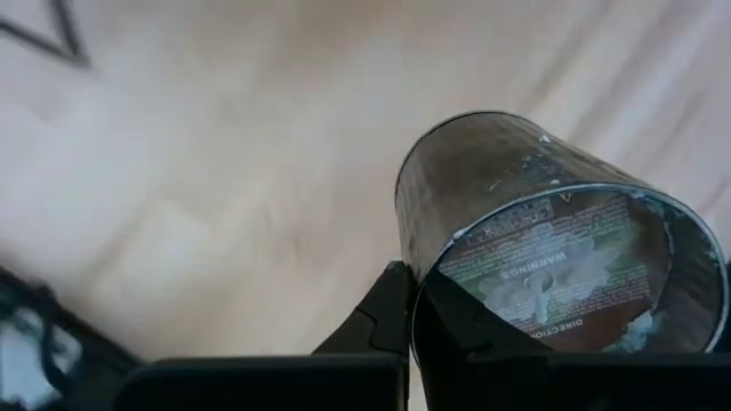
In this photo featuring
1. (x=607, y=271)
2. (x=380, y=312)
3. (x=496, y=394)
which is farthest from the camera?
(x=607, y=271)

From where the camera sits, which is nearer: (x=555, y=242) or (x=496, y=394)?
(x=496, y=394)

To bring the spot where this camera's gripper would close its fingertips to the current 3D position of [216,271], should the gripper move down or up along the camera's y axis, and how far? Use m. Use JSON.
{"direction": "down", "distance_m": 0.030}

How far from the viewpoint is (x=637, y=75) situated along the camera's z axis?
0.299 m

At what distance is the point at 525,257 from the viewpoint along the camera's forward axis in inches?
4.81

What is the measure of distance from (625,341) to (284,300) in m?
0.235

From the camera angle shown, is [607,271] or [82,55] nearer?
[607,271]

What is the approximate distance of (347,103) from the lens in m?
0.286

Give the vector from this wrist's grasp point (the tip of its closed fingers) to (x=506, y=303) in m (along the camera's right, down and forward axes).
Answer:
(0.036, 0.012, 0.014)

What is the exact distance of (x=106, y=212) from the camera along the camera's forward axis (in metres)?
0.282

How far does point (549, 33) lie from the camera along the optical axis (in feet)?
0.956

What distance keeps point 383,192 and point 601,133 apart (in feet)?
0.611

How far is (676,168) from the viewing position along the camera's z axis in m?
0.308

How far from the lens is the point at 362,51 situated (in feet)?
0.928

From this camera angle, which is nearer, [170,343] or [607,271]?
[607,271]

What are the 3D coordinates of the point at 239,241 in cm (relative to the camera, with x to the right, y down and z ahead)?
(-10.1, 2.5, 29.0)

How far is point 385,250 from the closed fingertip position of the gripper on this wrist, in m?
0.189

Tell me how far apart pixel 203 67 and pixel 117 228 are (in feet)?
0.461

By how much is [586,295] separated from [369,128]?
0.203 metres

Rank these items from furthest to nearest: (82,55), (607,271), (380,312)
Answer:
(82,55) → (607,271) → (380,312)

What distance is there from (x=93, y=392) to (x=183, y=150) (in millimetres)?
176

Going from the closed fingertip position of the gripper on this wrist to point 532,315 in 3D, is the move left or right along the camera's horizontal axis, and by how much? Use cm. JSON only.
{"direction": "right", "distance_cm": 4.5}

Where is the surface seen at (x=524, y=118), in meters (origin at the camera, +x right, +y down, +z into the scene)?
(0.126, -0.073, 0.296)

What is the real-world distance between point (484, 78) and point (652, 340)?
0.751ft

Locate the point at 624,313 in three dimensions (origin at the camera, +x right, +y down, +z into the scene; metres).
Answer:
(0.083, 0.034, 0.118)

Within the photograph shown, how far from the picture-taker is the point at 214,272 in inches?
11.45

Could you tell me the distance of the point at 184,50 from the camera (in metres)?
0.275
